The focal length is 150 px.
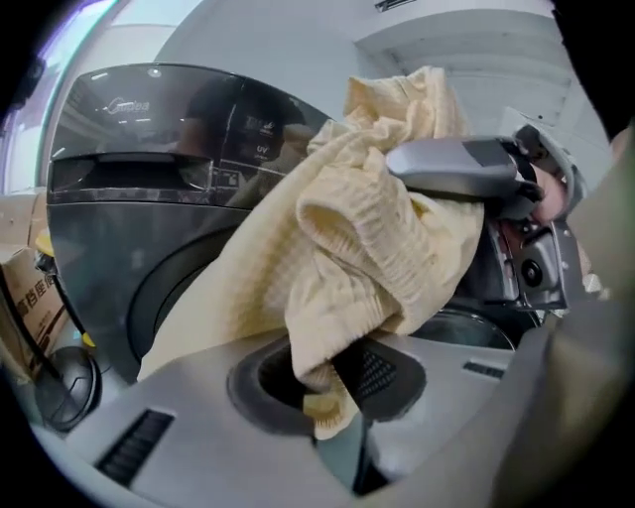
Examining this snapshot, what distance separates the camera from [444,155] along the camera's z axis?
0.049 metres

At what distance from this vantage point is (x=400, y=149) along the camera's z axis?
2.44 inches

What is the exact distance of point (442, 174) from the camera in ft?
0.166

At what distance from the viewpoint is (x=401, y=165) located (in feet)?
0.204
